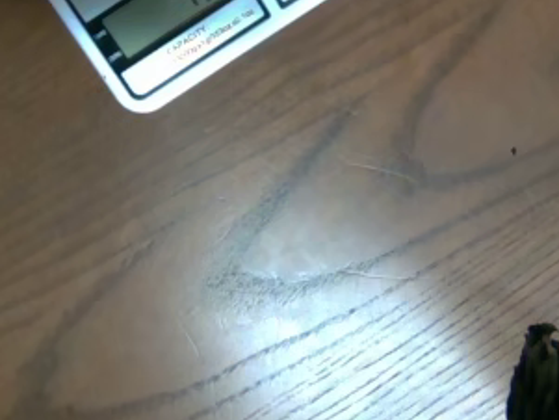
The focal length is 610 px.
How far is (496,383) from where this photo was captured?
0.314m

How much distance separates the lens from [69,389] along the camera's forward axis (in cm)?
28.2

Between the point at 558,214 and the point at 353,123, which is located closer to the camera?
the point at 353,123

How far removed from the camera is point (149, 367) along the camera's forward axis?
0.938 feet

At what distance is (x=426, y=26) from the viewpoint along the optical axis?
27.5cm

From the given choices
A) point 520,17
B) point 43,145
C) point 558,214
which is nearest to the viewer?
point 43,145

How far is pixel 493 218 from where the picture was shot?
0.977ft

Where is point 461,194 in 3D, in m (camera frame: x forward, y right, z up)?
(0.293, 0.085, 0.008)

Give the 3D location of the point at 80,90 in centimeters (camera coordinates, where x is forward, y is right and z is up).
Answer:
(25.7, -8.8, 5.3)

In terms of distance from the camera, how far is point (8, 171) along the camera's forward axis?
0.259 m

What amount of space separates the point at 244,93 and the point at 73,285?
0.384ft

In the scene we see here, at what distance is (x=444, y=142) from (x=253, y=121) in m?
0.091

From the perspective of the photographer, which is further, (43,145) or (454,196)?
(454,196)

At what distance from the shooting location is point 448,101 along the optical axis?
11.17 inches

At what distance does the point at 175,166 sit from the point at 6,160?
7.5 centimetres

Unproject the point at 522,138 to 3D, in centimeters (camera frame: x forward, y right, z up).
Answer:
(29.2, 11.4, 3.4)

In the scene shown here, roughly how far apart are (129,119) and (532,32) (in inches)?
7.49

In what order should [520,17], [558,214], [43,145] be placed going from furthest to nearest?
[558,214] → [520,17] → [43,145]

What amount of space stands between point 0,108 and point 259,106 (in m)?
0.114

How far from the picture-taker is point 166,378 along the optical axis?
11.35 inches

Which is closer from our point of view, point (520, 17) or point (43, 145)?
point (43, 145)

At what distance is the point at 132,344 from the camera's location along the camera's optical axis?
0.283 meters

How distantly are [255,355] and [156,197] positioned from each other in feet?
0.292
